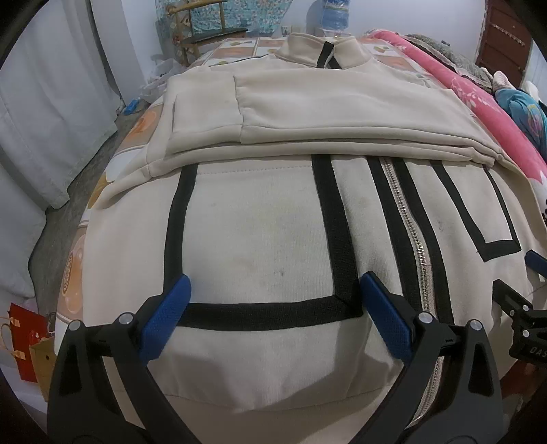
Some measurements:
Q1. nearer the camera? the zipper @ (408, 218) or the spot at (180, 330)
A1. I'd say the spot at (180, 330).

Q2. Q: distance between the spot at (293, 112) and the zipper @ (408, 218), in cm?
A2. Somewhere around 13.7 centimetres.

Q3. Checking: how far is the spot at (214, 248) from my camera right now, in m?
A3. I'd estimate 0.123 metres.

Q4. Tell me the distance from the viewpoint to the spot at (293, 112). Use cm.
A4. It's 17.9 centimetres away.

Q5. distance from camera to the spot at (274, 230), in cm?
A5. It's 12.9 centimetres away.

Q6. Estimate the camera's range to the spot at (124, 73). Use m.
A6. Depth: 1.031 metres.

